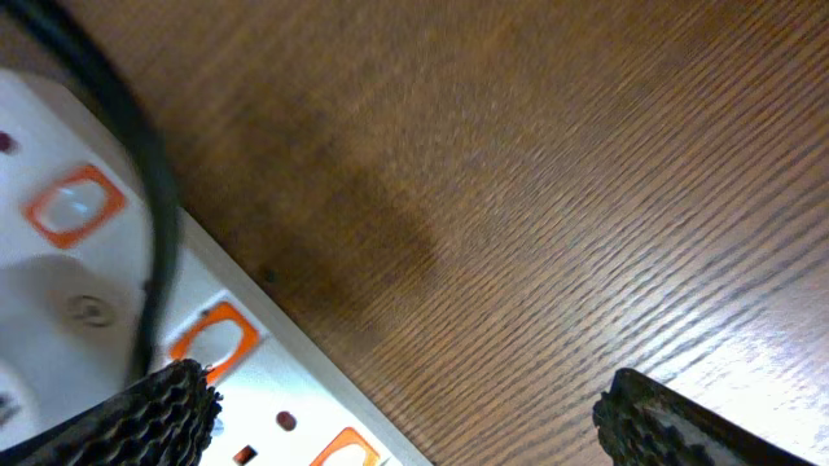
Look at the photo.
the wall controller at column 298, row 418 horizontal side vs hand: left
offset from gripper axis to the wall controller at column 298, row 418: 3.4cm left, 3.2cm down
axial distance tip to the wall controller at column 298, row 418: 1.9cm
